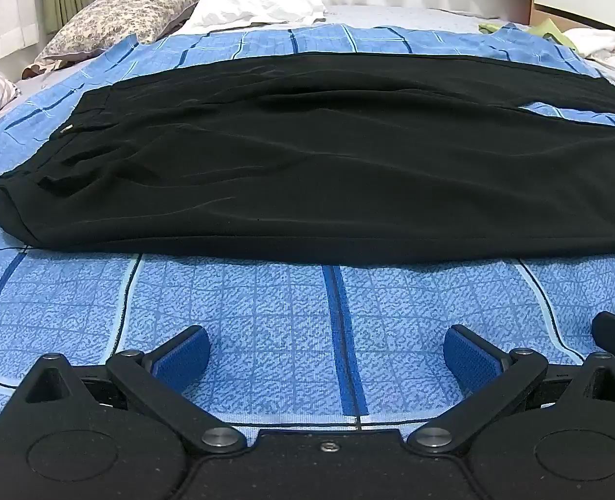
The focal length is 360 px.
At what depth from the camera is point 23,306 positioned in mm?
161

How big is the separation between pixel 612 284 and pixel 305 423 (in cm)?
18.7

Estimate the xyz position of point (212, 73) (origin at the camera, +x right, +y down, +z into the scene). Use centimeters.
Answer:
(-13.4, -24.0, 44.5)

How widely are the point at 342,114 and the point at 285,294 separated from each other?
0.209 meters

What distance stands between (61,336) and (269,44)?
1.989ft

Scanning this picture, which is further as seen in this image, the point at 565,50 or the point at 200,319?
the point at 565,50

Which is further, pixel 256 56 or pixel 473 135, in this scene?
pixel 256 56

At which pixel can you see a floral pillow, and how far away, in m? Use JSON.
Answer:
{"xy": [121, 15], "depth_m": 0.877}

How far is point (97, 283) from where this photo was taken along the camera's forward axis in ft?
0.574

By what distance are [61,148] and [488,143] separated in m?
0.412

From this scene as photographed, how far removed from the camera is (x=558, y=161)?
24.5 cm

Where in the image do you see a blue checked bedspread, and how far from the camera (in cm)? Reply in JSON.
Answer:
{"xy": [244, 317], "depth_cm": 16.0}

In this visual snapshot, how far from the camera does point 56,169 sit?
10.19 inches

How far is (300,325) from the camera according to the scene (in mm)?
156

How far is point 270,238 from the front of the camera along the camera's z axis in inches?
7.33

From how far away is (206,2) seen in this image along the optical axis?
91.3 cm

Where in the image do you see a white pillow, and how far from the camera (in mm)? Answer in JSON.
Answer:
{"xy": [258, 3], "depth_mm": 919}

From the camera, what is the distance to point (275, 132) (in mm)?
291

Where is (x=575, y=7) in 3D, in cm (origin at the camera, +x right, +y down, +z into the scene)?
(104.7, -96.6, 88.9)
